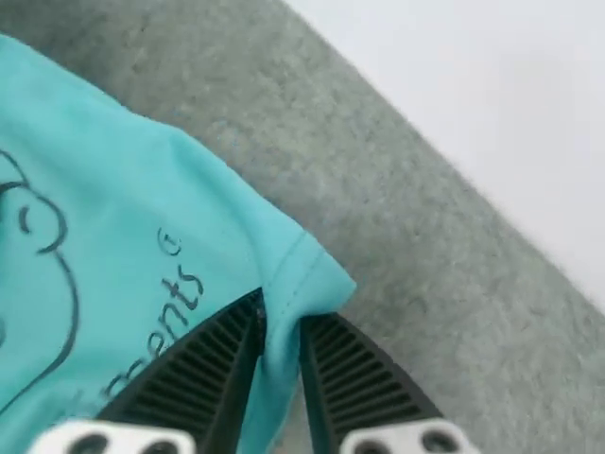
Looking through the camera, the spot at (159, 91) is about 236 mm away.
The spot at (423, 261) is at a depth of 268 mm.
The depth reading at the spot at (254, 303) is 124 mm.
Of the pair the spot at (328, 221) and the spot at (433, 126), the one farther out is the spot at (433, 126).
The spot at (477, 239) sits 287 mm from the camera.
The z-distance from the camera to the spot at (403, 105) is 294 mm.
